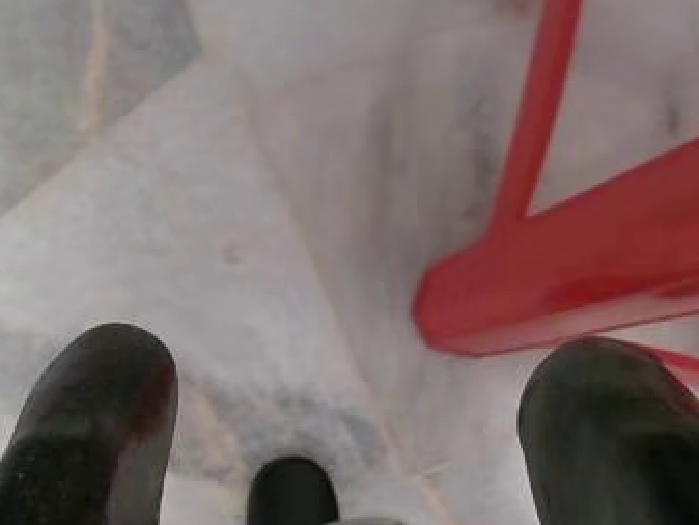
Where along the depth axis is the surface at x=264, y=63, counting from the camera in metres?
0.664
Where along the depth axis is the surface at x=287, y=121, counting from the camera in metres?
0.661
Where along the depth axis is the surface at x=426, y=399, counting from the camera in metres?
0.652
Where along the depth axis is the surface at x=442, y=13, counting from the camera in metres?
0.699
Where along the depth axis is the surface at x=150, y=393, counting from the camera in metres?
0.091
